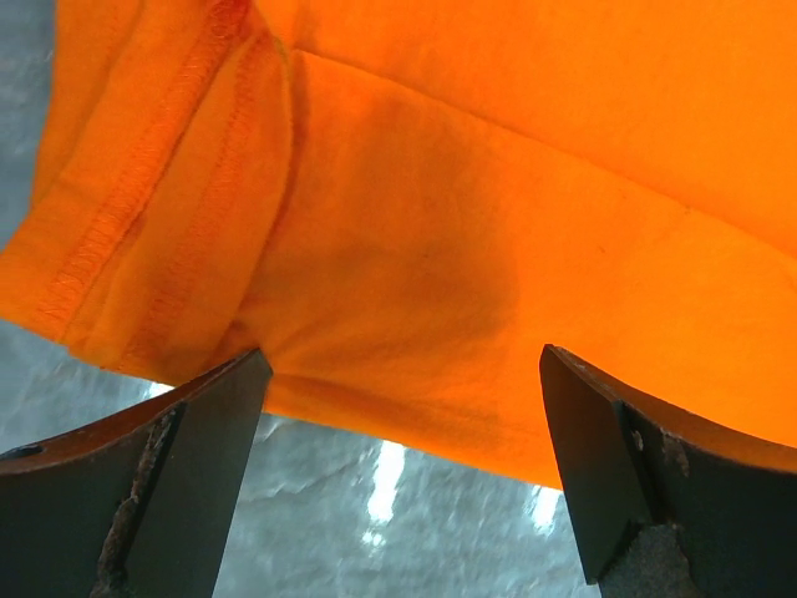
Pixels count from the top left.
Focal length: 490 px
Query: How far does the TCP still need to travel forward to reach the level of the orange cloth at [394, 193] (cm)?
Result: Approx. 4.1 cm
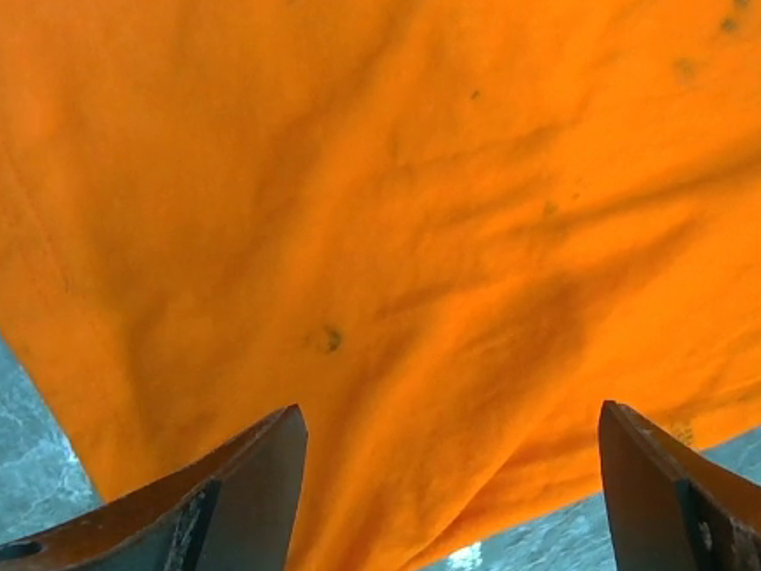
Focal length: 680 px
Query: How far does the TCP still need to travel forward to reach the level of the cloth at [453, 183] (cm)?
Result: Approx. 7.6 cm
